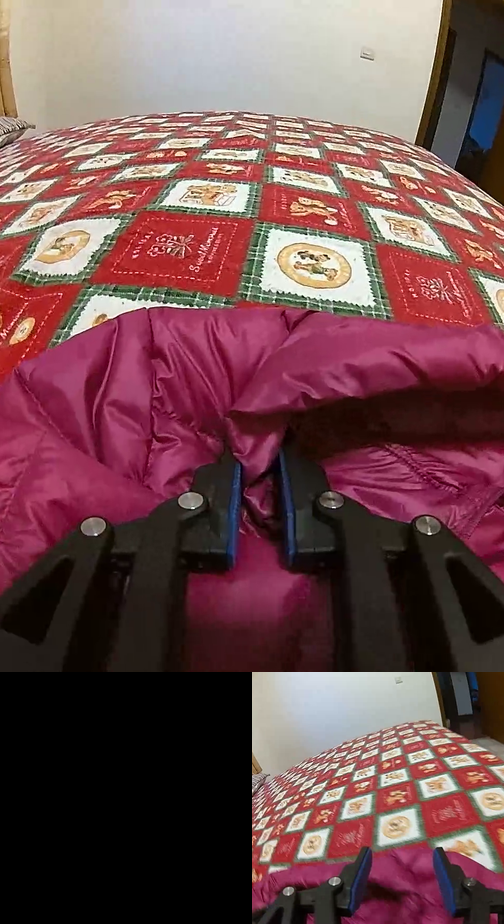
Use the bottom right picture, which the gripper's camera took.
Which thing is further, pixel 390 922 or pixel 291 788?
pixel 291 788

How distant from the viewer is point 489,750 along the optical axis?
5.472ft

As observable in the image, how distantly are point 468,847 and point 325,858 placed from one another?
259 millimetres

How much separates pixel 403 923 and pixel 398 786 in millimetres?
316

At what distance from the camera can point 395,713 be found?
183.6 cm

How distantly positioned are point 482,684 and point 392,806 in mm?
2537

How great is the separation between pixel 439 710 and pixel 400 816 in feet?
6.756

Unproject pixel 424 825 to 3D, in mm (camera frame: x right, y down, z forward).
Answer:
(82, 48, 273)

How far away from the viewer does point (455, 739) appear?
0.562m

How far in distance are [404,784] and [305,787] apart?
0.472 meters

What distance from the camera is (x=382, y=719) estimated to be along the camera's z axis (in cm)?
186.9

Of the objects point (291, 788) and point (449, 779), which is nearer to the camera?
point (449, 779)

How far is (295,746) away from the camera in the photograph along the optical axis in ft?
6.377

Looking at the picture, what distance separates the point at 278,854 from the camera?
1.134ft

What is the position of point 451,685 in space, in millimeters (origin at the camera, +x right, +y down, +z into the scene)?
(1583, -2689, 2801)

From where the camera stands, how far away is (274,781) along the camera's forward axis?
1158mm

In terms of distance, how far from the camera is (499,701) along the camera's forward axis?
140.2cm

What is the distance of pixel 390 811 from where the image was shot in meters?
0.338

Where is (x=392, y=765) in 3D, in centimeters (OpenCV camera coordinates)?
(4.7, -10.8, 52.6)

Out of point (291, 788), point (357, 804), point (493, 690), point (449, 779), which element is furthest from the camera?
point (493, 690)

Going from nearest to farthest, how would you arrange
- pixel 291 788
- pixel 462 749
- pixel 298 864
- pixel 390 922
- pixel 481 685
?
pixel 390 922, pixel 298 864, pixel 462 749, pixel 291 788, pixel 481 685

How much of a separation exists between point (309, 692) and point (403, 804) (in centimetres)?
207.4

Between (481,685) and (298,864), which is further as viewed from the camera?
(481,685)
